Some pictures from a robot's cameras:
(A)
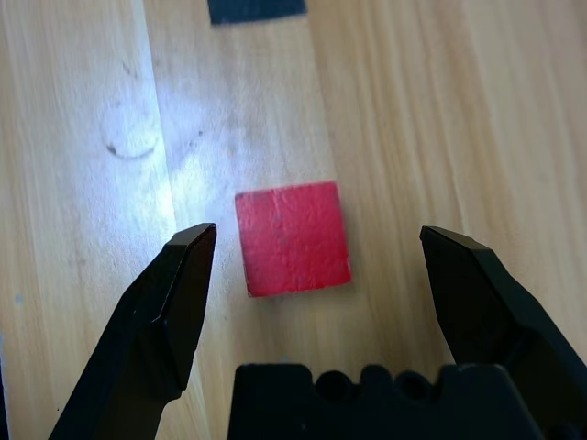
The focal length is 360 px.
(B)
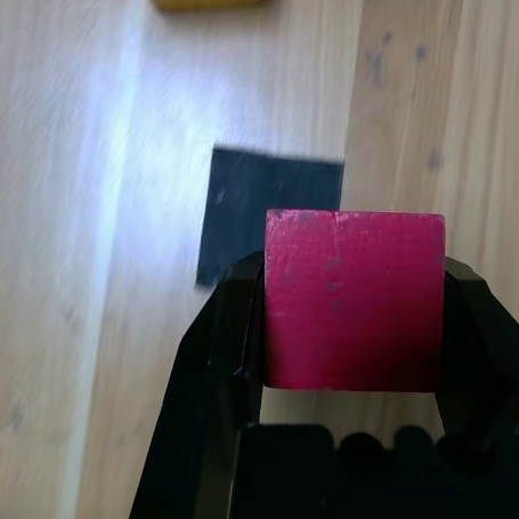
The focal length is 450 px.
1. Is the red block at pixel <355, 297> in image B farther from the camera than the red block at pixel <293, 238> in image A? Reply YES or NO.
NO.
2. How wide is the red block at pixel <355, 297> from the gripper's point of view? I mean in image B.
Around 3.8 cm.
